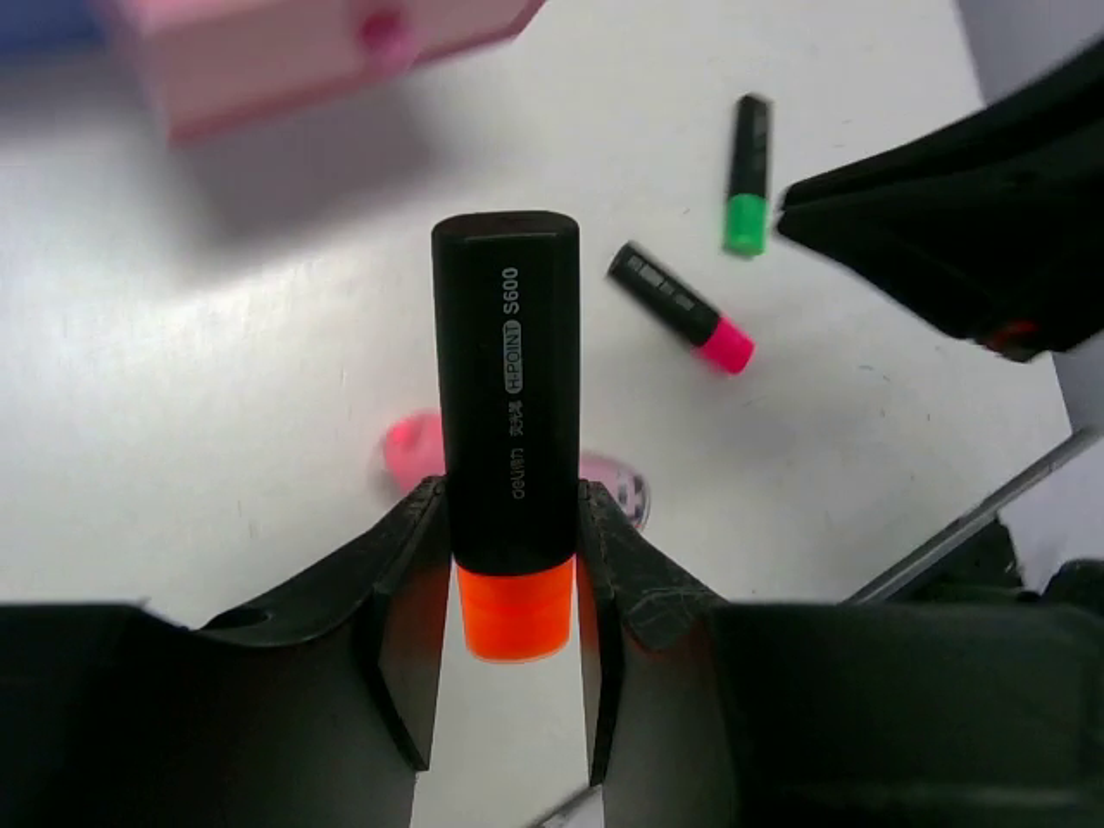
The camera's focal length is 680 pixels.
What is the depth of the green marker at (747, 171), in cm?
45.6
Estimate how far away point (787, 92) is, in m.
0.467
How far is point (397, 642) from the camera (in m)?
0.086
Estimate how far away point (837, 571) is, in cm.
46.7
